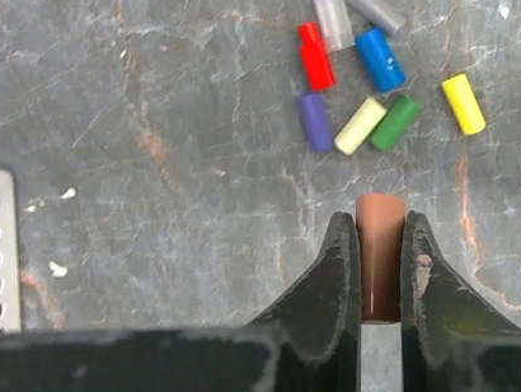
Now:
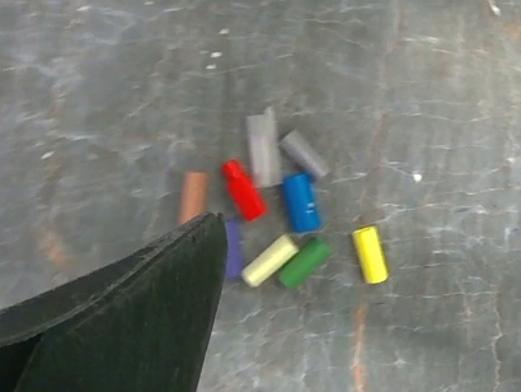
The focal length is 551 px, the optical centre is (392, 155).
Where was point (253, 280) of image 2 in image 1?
[347, 148]
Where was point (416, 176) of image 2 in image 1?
[503, 10]
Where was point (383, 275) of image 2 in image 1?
[480, 125]
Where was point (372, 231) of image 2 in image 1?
[463, 79]
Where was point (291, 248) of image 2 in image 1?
[379, 110]
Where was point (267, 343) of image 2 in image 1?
hidden
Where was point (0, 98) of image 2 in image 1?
[64, 4]
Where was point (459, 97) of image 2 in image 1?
out of view
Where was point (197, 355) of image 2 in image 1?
on the gripper
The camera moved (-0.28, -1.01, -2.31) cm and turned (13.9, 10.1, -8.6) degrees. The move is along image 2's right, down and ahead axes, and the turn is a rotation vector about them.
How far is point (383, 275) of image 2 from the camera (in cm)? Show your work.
Match in image 1: (480, 125)
Lens distortion: small
Corrected for the turn = (480, 125) rotated by (-13.9, -10.1, 8.6) degrees = (376, 266)
Parallax in y = 266 - 275 = -9 px, too small to triangulate
Depth by eye ≈ 31.1 cm
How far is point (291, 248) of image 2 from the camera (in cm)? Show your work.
Match in image 1: (379, 110)
Lens distortion: small
Corrected for the turn = (379, 110) rotated by (-13.9, -10.1, 8.6) degrees = (277, 236)
Parallax in x = 277 - 291 = -14 px
Pixels from centre = 277 - 392 = -115 px
Depth = (focal length · move right - pixels from centre · move ahead) / parallax = (551 · (-0.28) - (-115) · (-2.31)) / (-14) = (-154.28 - 265.65) / (-14) = -419.93 / (-14) = 30.0 cm
